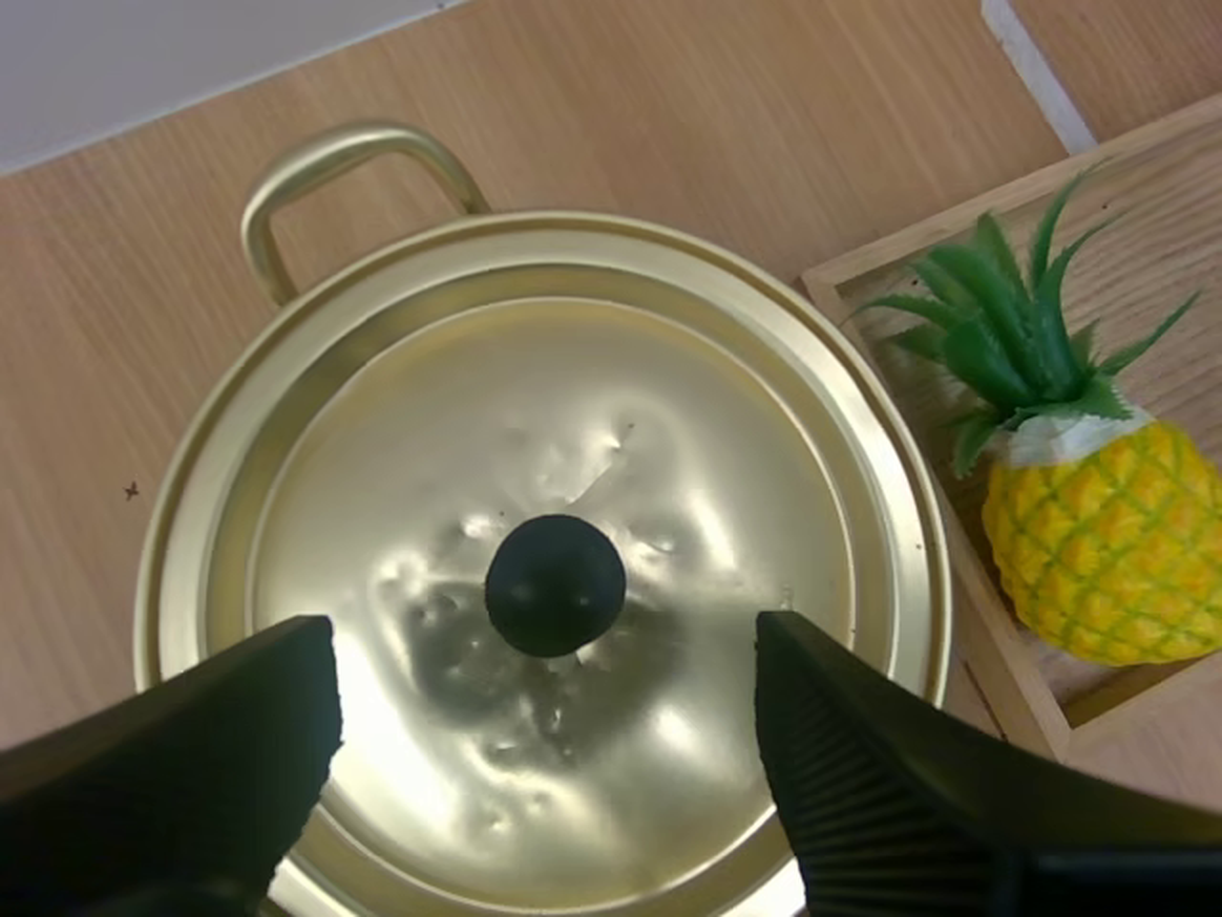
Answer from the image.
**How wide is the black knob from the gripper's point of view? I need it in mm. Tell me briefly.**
Best guess: 28 mm.

